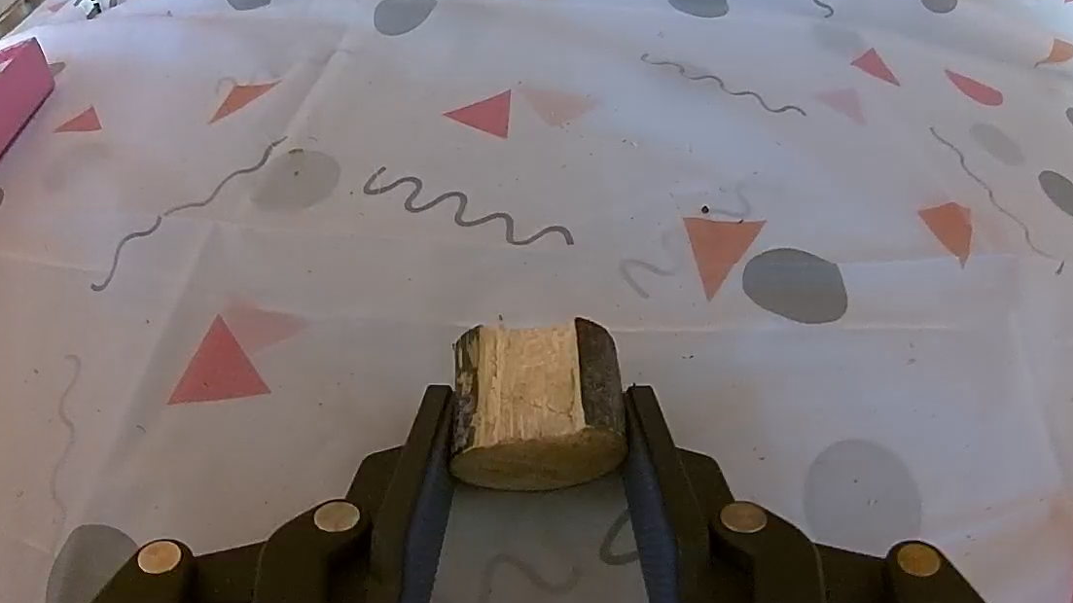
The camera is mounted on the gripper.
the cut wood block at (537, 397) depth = 10.1cm.
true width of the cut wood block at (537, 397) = 3.0cm.
